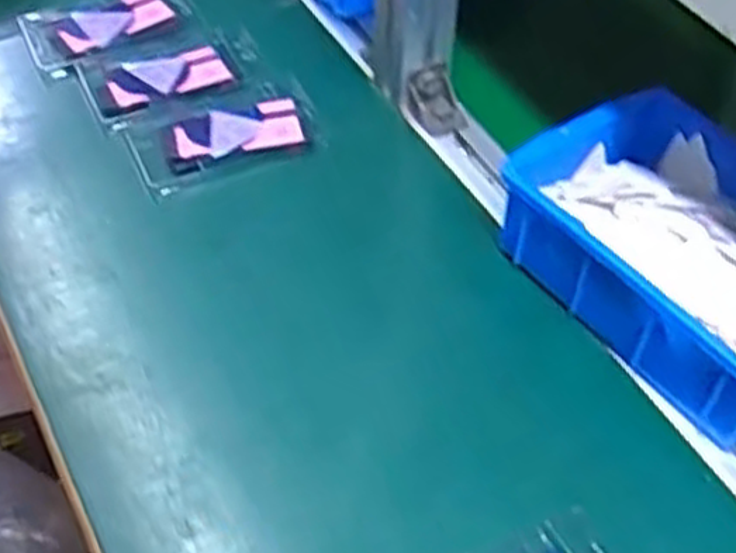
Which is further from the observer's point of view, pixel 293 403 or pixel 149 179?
pixel 149 179

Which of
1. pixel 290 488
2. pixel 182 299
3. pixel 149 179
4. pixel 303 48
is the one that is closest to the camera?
pixel 290 488

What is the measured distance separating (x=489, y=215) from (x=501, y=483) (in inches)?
7.91

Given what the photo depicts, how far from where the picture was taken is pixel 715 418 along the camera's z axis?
0.505m

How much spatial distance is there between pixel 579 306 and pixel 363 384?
13.0cm

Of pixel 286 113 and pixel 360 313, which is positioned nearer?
pixel 360 313

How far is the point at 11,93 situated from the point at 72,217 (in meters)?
0.146

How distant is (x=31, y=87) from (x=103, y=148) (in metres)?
0.094

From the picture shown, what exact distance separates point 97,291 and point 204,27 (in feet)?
0.807

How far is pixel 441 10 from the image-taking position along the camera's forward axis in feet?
2.150

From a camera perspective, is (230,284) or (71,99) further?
(71,99)

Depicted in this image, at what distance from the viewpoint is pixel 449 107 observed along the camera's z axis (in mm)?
693

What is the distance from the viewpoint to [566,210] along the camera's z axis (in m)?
0.558

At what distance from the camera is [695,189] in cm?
60.8

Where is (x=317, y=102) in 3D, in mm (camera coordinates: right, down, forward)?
(-36, -121, 693)

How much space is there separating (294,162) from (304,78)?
2.99 inches

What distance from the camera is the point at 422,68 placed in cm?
67.6

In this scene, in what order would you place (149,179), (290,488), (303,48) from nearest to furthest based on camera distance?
(290,488), (149,179), (303,48)

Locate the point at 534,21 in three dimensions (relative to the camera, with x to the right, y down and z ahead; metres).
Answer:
(0.141, -0.215, 0.857)

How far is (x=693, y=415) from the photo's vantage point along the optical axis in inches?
20.27

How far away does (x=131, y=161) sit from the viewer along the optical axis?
2.146 ft

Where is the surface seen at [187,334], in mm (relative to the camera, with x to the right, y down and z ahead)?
(-104, 34, 560)

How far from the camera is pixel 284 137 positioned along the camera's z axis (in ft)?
2.187
